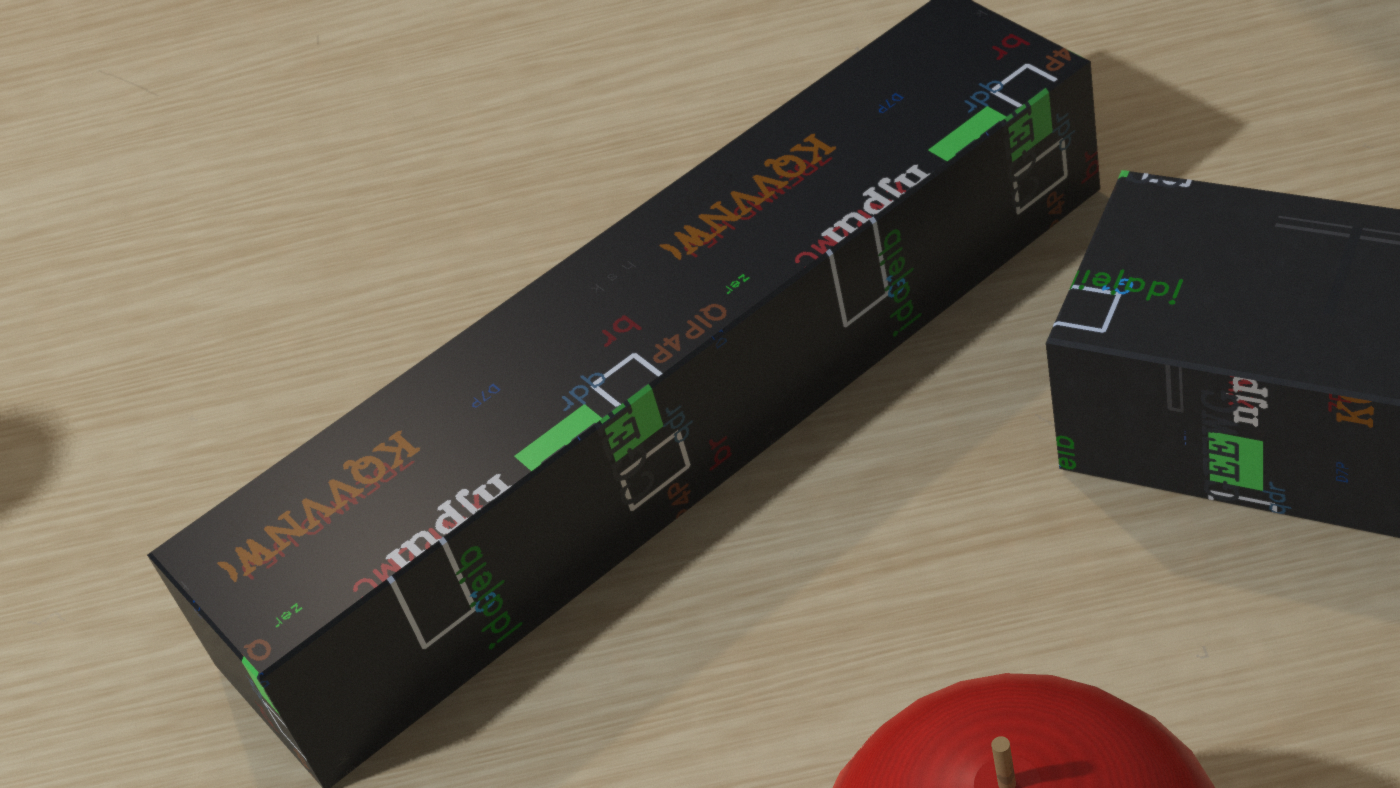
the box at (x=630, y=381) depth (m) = 0.396
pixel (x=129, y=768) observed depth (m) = 0.405
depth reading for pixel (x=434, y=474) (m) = 0.390
